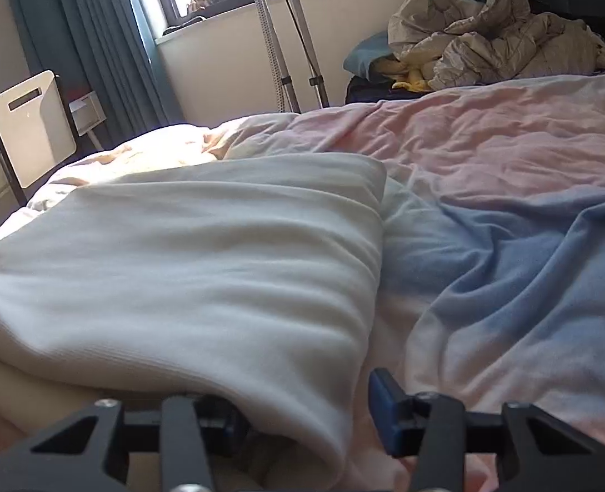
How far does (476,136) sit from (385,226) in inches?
7.74

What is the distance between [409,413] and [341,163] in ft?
0.748

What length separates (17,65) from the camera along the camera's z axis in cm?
155.8

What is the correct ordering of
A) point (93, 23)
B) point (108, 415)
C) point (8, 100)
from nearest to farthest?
point (108, 415), point (8, 100), point (93, 23)

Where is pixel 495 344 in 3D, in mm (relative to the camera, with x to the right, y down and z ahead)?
(102, 51, 197)

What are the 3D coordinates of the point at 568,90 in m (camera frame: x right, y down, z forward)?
(0.364, -0.224, 0.461)

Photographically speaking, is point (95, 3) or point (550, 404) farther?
point (95, 3)

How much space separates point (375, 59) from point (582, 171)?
3.598 ft

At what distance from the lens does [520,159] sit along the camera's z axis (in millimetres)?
361

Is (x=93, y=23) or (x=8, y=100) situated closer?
(x=8, y=100)

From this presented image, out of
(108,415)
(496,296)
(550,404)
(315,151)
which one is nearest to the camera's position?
(108,415)

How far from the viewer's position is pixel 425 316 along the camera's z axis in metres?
0.226

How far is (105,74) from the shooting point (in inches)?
64.61

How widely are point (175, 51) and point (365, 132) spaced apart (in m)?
1.529

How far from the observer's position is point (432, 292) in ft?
0.803

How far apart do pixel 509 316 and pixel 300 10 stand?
125.5cm

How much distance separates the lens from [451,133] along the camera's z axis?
1.439 feet

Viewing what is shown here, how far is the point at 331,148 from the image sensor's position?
1.473ft

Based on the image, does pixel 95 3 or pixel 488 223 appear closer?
pixel 488 223

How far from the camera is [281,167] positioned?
28.6 centimetres

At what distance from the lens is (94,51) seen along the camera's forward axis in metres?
1.581

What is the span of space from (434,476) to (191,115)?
192.7 cm

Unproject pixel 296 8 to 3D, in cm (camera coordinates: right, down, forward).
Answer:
(-2.2, -75.7, 116.8)
